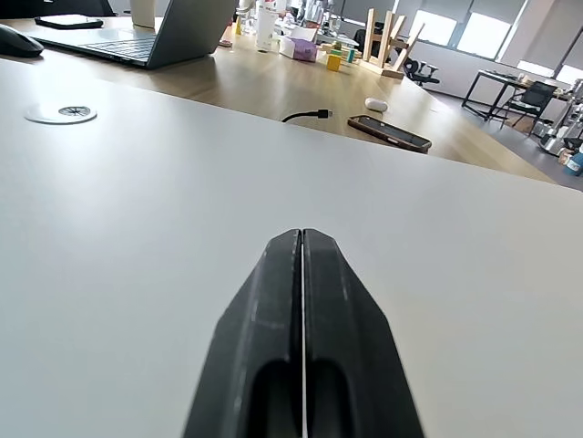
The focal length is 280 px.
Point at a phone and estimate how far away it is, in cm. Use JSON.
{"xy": [393, 134], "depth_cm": 52.7}
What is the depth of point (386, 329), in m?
0.063
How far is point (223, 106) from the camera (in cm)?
44.7
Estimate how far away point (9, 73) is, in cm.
34.4
